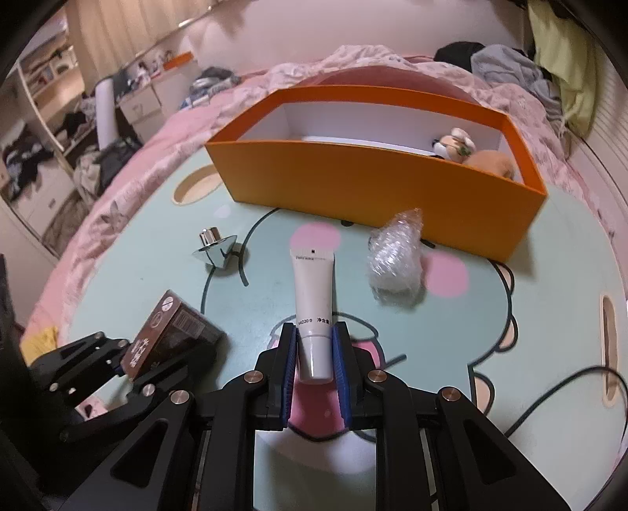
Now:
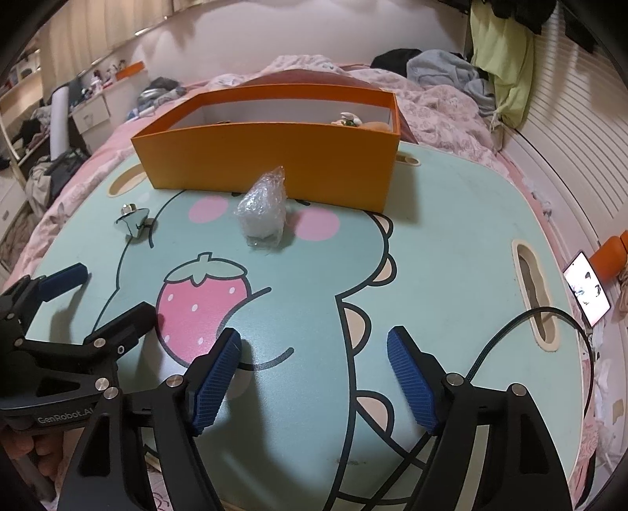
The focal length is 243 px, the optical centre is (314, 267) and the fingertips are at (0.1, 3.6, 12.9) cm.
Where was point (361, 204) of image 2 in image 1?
[487, 253]
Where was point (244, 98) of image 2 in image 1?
[329, 98]
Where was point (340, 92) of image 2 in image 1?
[444, 104]
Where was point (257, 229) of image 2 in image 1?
[391, 283]
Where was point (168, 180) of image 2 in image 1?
[253, 194]
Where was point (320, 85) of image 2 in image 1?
[420, 93]
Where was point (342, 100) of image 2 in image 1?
[445, 113]
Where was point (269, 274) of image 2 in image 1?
[403, 338]
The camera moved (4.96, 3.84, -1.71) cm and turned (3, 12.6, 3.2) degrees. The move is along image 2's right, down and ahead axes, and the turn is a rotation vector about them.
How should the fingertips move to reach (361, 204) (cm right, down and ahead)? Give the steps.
Match in image 1: (487, 253)
Lens distortion: large, but it mostly cancels out here
Corrected for the turn = (487, 253) rotated by (-3, -12.6, -3.2) degrees = (416, 260)
Shift in y = 260 − 204 = 56 px
Pixels from centre = 260 − 267 = -7 px
Depth = (focal length × move down − pixels from centre × move ahead) ÷ shift = (243 × 3.84 − (-7) × (-1.71)) ÷ 56 = (933.12 − 11.97) ÷ 56 = 921.15 ÷ 56 = 16.4 cm
Right of the camera ≈ 3.3 cm
Down from the camera ≈ -4.4 cm
Offset = (right, down, depth) − fingertips = (3.3, -4.4, 16.4) − (0.1, 3.6, 12.9) = (3.2, -8.0, 3.5) cm
Is that point where the fingertips would close? no
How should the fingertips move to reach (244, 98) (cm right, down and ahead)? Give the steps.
Match in image 1: (329, 98)
Lens distortion: too large to triangulate
Estimated depth ≈ 22.3 cm
Right of the camera ≈ -8.1 cm
Down from the camera ≈ -19.6 cm
Offset = (right, down, depth) − fingertips = (-8.1, -19.6, 22.3) − (0.1, 3.6, 12.9) = (-8.2, -23.2, 9.4) cm
Is that point where the fingertips would close? no
